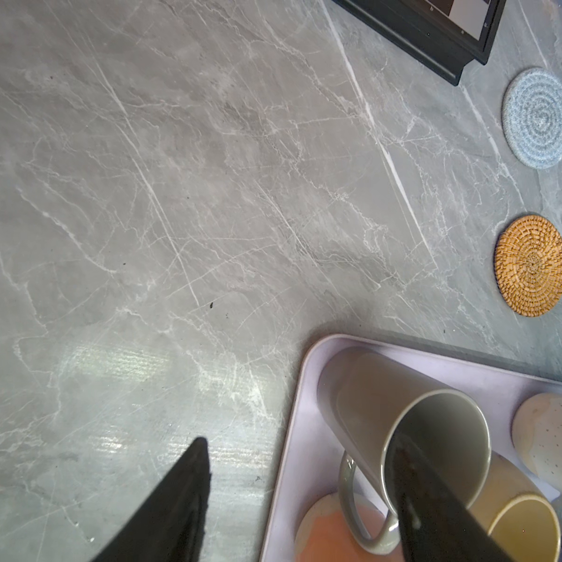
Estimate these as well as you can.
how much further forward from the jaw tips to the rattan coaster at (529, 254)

10.5 inches

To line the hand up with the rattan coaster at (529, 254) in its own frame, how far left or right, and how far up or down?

right: 10.1 inches, down: 2.1 inches

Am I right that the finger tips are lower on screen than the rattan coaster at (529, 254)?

yes

